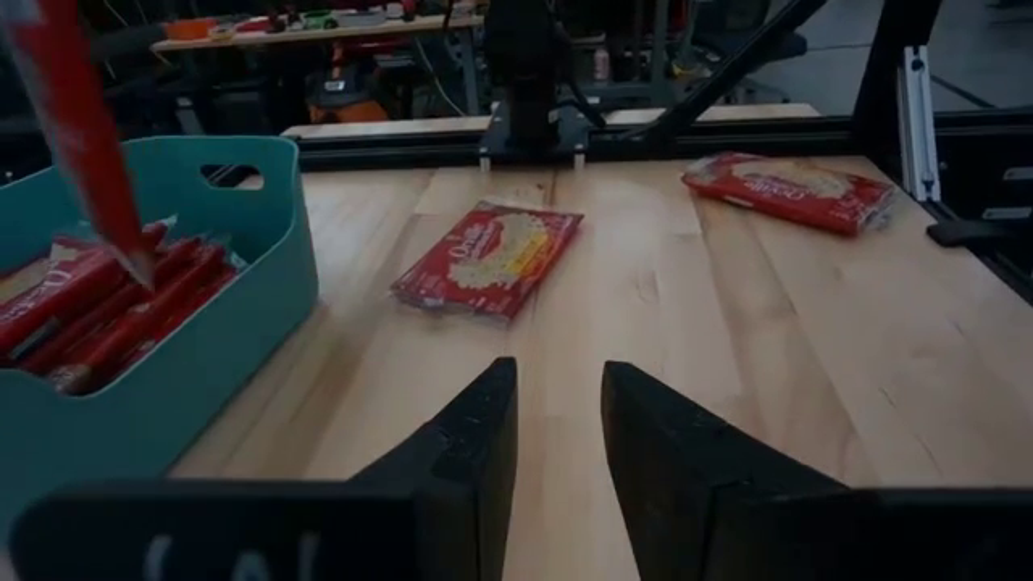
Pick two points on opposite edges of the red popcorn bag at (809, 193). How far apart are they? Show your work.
Real span ≈ 17.7 cm
Edges: (691, 163), (886, 214)
Span in pixels = √((886 - 691)² + (214 - 163)²) = 202 px
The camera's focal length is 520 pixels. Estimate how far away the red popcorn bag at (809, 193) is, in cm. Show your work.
Depth = focal length · real span / span in pixels = 520 · 17.7 / 202 = 45.6 cm
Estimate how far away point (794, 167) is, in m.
0.512
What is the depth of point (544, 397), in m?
0.312
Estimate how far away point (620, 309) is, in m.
0.373
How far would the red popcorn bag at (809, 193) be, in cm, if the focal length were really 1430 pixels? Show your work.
Depth = focal length · real span / span in pixels = 1430 · 17.7 / 202 = 125.3 cm
